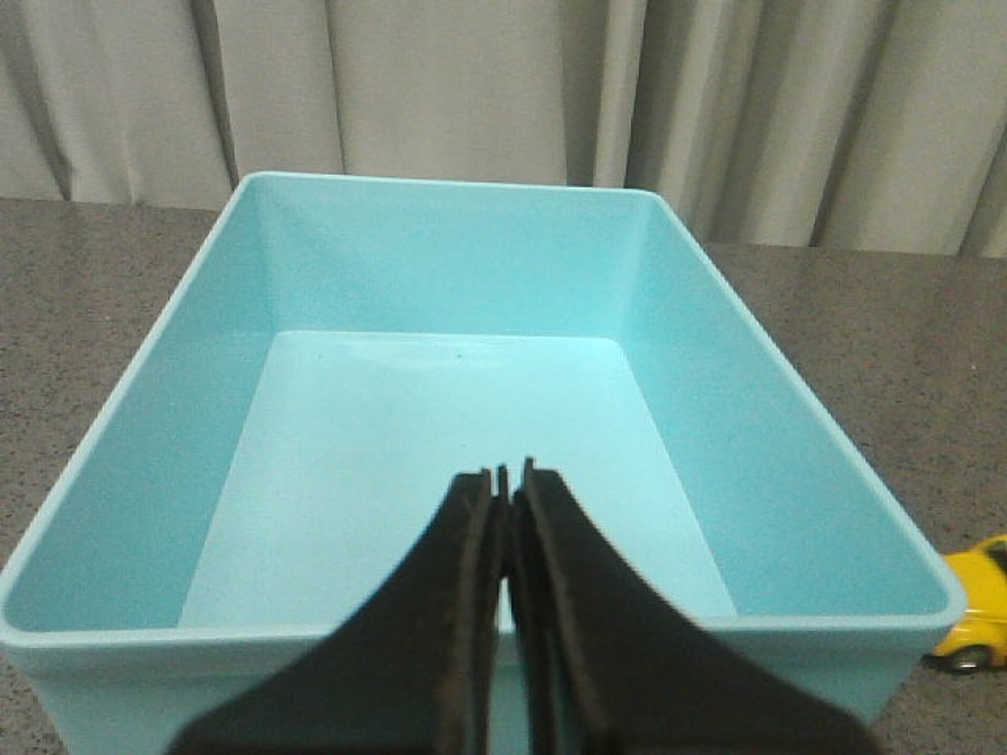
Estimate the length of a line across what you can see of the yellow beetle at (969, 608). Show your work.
Physical span ≈ 4.6 cm
Edge pixels: (969, 551), (969, 672)
Span in the image = 672 − 551 = 121 px
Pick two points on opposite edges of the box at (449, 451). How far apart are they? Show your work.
Physical span ≈ 23.2 cm
Edge pixels: (64, 471), (840, 432)
Span in the image = √((840 − 64)² + (471 − 432)²) = 777 px
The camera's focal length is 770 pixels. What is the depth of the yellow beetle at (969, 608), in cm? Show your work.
Depth = focal length × physical span / span in the image = 770 × 4.6 / 121 = 29.3 cm
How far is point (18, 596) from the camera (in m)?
0.179
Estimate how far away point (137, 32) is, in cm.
55.6
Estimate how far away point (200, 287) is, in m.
0.328
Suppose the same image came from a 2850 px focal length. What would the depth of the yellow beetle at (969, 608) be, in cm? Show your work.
Depth = focal length × physical span / span in the image = 2850 × 4.6 / 121 = 108.3 cm
